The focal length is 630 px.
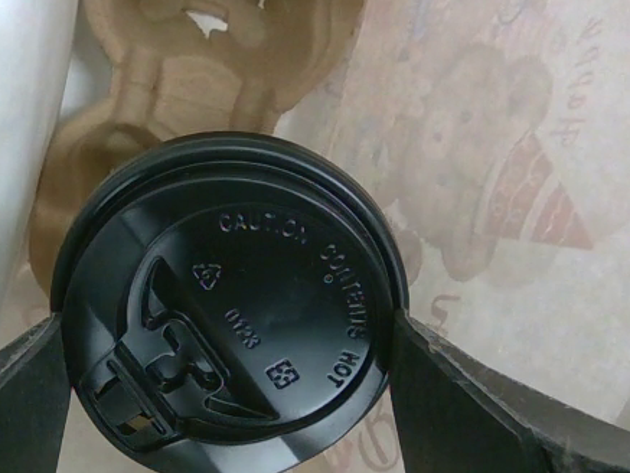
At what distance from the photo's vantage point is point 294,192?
135mm

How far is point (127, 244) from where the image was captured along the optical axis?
132 mm

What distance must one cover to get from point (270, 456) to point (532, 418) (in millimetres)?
78

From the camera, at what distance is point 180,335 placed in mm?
139

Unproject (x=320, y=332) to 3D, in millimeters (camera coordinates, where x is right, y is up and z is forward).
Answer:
(1, -22, 144)

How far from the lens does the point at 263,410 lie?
0.146 meters

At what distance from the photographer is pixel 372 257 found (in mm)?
141

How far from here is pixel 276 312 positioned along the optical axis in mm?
141

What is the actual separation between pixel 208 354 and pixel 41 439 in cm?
4.2

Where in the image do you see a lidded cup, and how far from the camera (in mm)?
[235, 300], 139 mm

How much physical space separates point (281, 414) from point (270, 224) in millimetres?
46

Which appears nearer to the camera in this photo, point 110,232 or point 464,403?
point 464,403

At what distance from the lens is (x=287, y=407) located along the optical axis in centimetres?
14.6

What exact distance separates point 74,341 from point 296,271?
5.3 centimetres

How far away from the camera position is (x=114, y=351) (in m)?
0.137

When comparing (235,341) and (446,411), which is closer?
(446,411)

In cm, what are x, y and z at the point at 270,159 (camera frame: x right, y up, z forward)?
(-1.0, 1.7, 13.7)

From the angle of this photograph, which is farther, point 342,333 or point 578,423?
point 342,333

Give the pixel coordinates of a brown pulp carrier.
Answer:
[206, 26]
